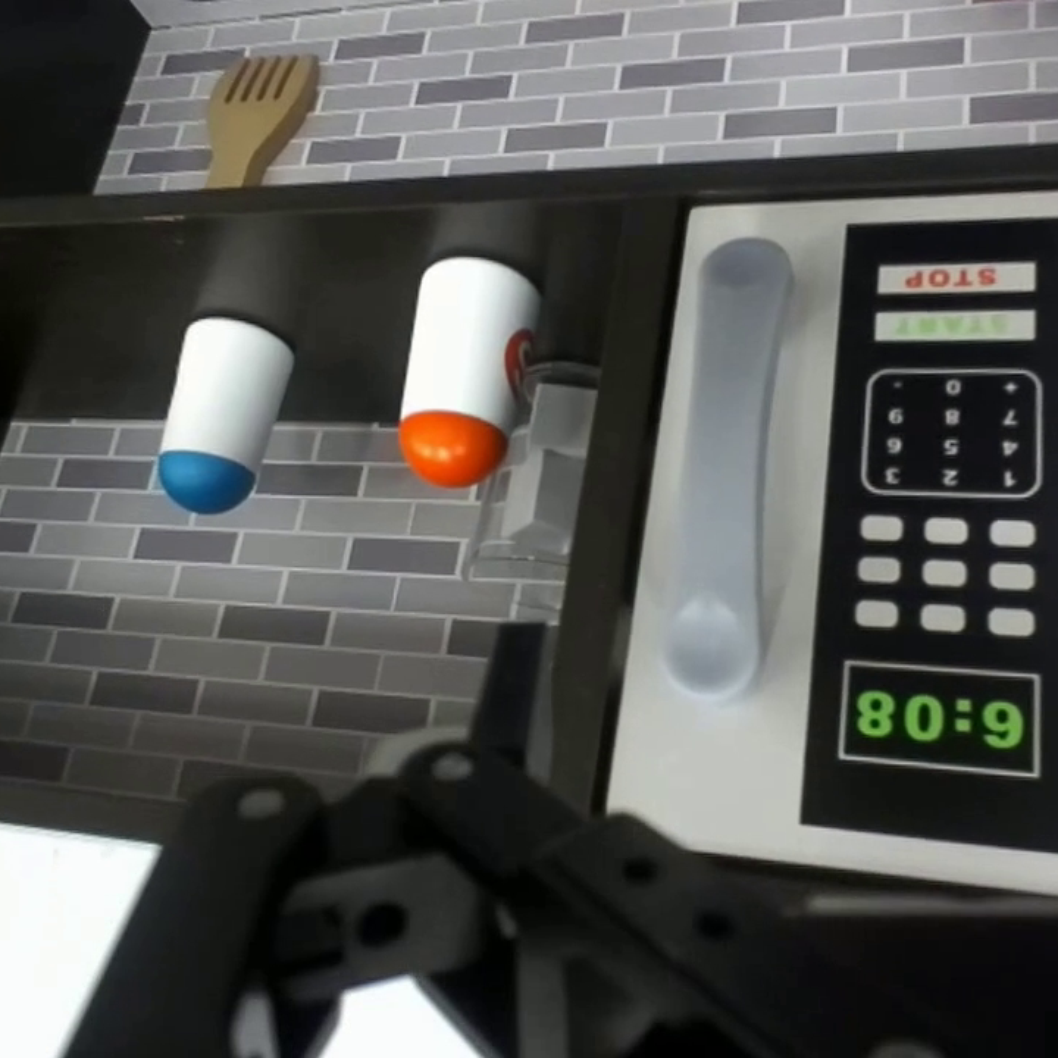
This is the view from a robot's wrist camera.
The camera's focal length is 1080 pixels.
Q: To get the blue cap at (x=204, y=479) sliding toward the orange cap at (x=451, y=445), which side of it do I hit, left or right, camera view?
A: left
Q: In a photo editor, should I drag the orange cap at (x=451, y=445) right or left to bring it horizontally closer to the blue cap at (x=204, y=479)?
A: left
